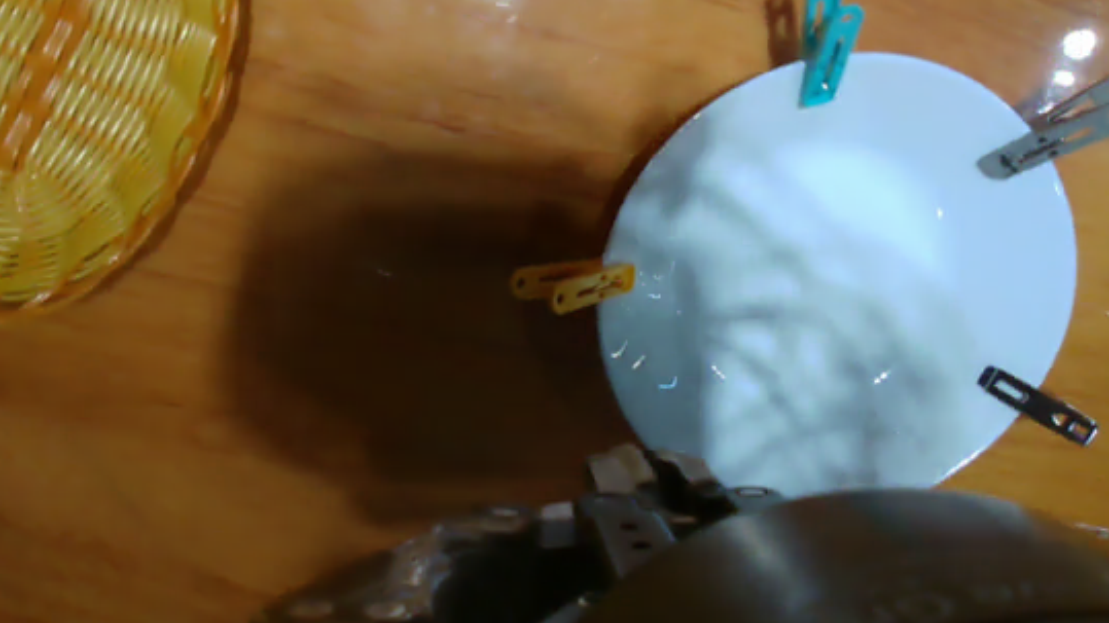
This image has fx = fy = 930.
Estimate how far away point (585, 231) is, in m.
0.42
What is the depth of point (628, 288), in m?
0.39
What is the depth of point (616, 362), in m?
0.40
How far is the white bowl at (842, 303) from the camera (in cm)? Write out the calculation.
Actual span ≈ 18.5 cm
Edges: (633, 286), (1077, 258)
Span in pixels = sqrt((1077 - 633)^2 + (286 - 258)^2) = 445 px
Distance = focal length * actual span / span in pixels = 930 * 18.5 / 445 = 38.7 cm
